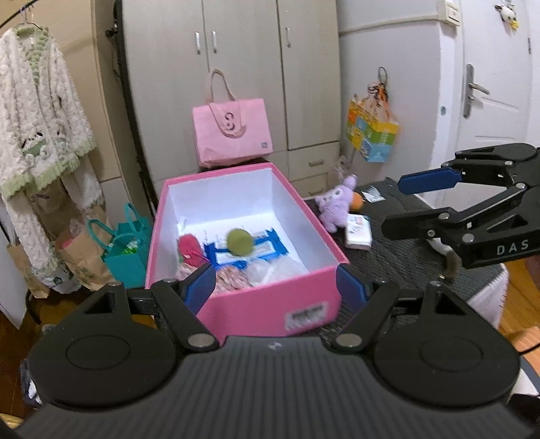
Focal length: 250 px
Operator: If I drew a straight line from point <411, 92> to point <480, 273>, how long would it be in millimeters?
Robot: It's about 780 millimetres.
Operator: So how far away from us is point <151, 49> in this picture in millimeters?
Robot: I'd say 814 millimetres.
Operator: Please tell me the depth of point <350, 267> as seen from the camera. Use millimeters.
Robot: I'd estimate 129 millimetres.
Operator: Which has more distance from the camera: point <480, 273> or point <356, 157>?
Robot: Point <356, 157>, I'd say.
